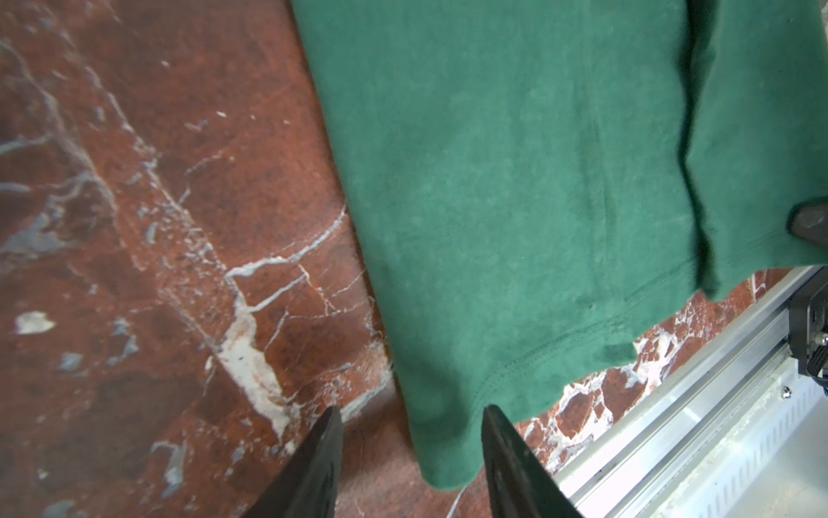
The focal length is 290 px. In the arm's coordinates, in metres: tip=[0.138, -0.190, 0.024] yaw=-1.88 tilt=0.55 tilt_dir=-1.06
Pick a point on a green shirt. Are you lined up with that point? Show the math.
Green shirt: at (515, 224)
Spot straight below the gripper: (391, 396)
Gap right in the picture ~ 0.045 m
Gap up in the picture ~ 0.062 m
Picture right, in the arm's axes = (cos(yaw), sin(yaw)) = (cos(-1.88), sin(-1.88)) = (-0.304, -0.953)
Picture up, in the arm's axes = (-sin(yaw), cos(yaw)) = (0.953, -0.304)
Move = gap right * picture right + gap up * picture up = 0.045 * (-0.304, -0.953) + 0.062 * (0.953, -0.304) = (0.045, -0.062) m
Goal = tip + move = (0.138, -0.190) + (0.045, -0.062) = (0.183, -0.252) m
Distance to move = sqrt(0.045**2 + (-0.062)**2) = 0.077 m
Lined up (within 0.02 m)? 0.077 >= 0.02, so no
